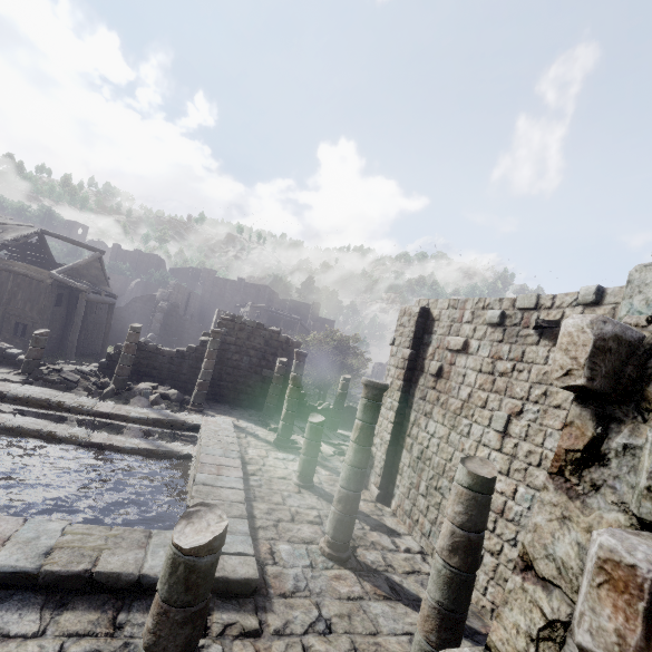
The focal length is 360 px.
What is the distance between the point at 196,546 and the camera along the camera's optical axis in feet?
11.7

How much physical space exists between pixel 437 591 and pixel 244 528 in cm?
419

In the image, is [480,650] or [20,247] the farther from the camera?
[20,247]

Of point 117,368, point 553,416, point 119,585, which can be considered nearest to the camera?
point 119,585

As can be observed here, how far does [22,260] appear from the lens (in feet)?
100.0

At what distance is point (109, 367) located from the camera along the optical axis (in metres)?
17.9

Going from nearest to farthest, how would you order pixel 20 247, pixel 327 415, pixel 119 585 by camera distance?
pixel 119 585 → pixel 327 415 → pixel 20 247

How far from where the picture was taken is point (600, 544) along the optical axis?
1.22m

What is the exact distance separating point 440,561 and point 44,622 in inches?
206

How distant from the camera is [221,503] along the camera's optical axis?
8149mm

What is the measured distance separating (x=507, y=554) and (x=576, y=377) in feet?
24.4

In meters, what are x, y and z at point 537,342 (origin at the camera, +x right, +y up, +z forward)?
(4.66, -0.39, 7.89)

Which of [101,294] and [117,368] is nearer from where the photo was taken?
[117,368]

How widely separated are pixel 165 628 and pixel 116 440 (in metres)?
9.88

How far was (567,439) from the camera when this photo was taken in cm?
175

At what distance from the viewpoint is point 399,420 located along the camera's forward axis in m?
11.7

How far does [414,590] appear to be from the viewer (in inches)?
293

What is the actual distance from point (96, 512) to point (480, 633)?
8.08 meters

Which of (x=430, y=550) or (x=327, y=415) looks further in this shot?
(x=327, y=415)

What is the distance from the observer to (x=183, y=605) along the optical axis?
352cm

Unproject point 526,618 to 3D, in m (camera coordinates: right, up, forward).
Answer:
(0.88, -1.28, 1.55)

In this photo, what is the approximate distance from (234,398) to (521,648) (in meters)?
19.5

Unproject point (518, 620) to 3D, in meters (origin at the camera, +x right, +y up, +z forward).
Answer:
(0.85, -1.31, 1.57)
